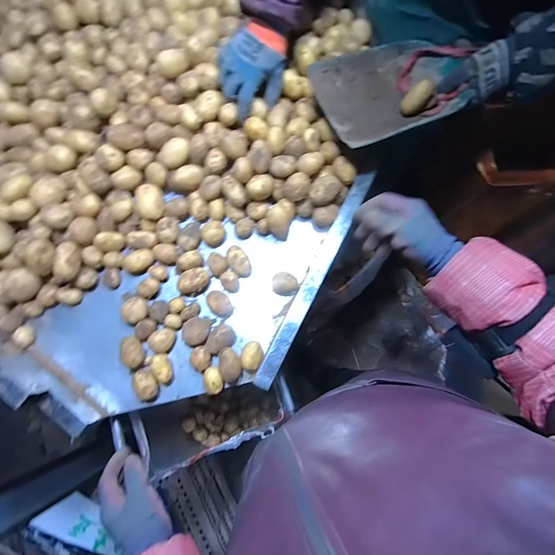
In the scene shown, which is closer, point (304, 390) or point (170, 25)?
point (170, 25)

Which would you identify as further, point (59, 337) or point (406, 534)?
point (59, 337)

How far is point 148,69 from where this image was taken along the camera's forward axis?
1.845 feet

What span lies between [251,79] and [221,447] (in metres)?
0.62

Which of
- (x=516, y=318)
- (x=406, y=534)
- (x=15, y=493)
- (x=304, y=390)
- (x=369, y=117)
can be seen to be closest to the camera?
(x=406, y=534)

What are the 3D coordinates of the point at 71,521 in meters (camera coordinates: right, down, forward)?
(-0.420, 0.499, 0.622)

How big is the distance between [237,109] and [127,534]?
62.1 cm

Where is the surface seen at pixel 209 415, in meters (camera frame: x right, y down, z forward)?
(-0.165, 0.335, 0.737)

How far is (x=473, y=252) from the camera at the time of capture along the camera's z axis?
338mm

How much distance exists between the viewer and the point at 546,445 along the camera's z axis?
0.532 ft

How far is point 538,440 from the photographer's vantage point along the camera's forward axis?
16.6 centimetres

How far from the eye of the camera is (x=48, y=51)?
0.57 meters

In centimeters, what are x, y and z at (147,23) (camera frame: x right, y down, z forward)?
(-24.3, -47.4, 56.7)

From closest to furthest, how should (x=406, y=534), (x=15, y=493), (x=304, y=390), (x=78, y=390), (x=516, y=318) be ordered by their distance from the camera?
(x=406, y=534)
(x=516, y=318)
(x=78, y=390)
(x=15, y=493)
(x=304, y=390)

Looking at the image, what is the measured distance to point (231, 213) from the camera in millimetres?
537

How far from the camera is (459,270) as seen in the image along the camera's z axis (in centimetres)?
34.2

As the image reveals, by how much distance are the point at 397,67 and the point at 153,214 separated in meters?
0.49

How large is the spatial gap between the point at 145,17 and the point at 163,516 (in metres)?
0.81

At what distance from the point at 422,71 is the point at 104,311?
2.238ft

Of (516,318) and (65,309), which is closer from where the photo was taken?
(516,318)

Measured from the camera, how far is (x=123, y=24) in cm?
59.3

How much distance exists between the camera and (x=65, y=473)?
2.869ft

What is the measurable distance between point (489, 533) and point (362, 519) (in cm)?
6.5
